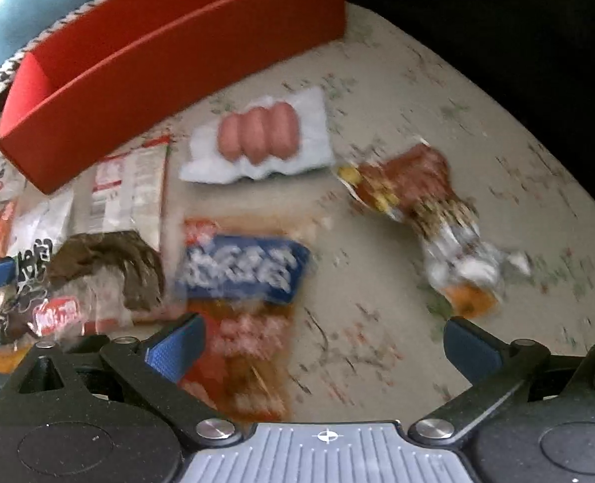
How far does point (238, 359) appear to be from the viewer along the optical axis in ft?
0.496

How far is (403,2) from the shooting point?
0.799 feet

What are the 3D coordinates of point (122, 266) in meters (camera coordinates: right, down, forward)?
(-0.094, 0.014, 0.183)

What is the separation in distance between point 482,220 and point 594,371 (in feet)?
0.447

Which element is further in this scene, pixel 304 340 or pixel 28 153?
pixel 28 153

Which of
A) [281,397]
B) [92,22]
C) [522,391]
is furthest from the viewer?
[92,22]

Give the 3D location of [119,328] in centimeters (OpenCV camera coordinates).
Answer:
(-9.8, 4.8, 18.3)

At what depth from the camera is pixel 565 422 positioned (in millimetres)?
48

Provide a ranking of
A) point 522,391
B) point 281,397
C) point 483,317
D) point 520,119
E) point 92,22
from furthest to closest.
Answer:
point 92,22 → point 520,119 → point 483,317 → point 281,397 → point 522,391

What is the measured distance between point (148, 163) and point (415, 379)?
210 mm

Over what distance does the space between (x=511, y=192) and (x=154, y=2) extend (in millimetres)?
389

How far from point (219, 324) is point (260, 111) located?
138 mm

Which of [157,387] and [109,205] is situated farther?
[109,205]

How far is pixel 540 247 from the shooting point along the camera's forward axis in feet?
0.573

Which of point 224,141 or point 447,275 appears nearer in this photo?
point 447,275

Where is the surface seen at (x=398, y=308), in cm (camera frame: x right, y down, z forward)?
(5.0, 3.3, 17.7)

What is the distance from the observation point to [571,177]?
7.40 inches

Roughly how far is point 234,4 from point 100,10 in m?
0.203

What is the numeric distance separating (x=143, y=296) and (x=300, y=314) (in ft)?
0.268

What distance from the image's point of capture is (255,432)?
0.193 feet

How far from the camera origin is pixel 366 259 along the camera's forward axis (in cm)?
18.9

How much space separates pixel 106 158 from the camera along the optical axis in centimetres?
24.7

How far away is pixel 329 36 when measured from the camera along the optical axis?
273mm
